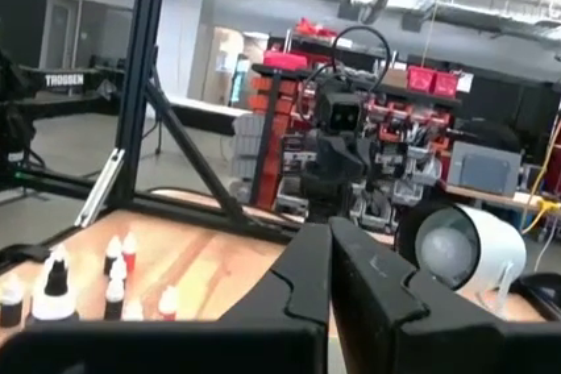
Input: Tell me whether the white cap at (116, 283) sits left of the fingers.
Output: Yes.
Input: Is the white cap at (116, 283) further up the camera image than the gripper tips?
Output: No.
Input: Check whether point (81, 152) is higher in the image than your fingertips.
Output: Yes.
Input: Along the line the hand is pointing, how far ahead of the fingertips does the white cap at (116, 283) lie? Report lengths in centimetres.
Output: 27.1 centimeters.
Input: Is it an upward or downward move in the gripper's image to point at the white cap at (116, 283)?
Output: Down.
